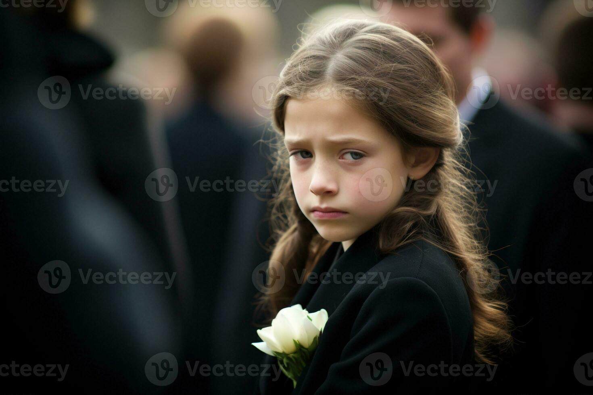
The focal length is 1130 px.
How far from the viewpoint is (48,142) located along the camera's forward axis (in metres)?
3.44

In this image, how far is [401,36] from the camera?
346 cm

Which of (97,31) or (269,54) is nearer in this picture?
(97,31)

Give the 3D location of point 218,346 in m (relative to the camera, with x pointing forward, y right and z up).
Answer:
(5.97, -0.41, -0.79)

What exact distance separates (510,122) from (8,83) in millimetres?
2528

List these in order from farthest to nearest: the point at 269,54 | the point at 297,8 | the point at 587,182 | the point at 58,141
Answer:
the point at 297,8 → the point at 269,54 → the point at 587,182 → the point at 58,141

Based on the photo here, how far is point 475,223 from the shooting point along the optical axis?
444cm

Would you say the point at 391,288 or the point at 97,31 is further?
the point at 97,31

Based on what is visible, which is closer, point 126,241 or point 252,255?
point 126,241

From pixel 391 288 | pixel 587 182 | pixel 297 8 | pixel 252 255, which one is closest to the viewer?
pixel 391 288

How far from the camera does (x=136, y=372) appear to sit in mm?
3605

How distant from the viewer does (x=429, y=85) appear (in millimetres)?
3408

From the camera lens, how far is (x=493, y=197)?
500 centimetres

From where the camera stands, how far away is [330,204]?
3.18m

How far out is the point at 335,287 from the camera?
346cm

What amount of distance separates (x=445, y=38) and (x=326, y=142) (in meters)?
2.24

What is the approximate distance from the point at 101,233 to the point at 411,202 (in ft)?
3.20

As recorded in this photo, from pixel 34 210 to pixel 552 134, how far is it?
2.59m

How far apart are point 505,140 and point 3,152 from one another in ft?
8.48

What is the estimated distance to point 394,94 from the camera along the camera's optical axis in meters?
3.23

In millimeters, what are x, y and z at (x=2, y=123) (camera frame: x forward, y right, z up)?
(3312, -860, 215)

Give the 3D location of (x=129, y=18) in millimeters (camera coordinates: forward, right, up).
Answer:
(17969, -2645, 2837)

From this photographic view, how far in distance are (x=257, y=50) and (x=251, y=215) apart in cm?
164
